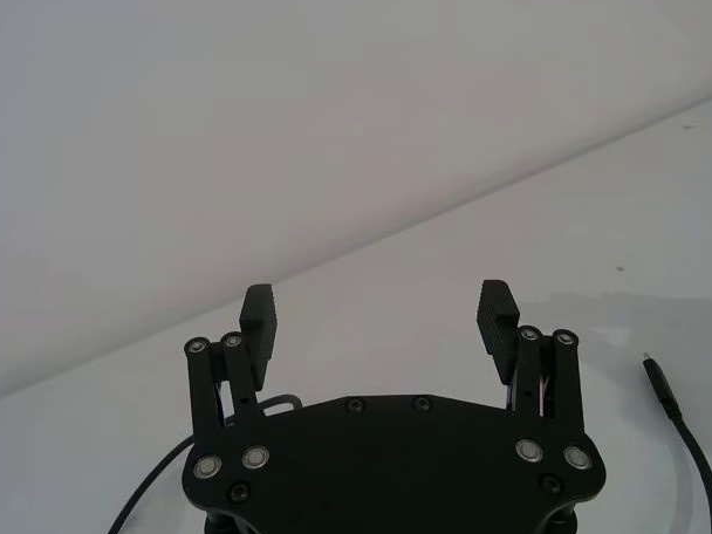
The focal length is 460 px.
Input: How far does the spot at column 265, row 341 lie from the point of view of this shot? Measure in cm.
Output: 15.2 cm.
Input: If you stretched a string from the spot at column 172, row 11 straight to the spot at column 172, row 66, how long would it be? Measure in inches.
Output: 1.4 in.
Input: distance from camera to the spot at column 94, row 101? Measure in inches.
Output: 13.1 in.
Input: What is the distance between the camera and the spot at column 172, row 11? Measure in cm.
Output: 32.0 cm.
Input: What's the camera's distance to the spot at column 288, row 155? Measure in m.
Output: 0.413 m.
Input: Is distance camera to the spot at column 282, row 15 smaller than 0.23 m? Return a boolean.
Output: False
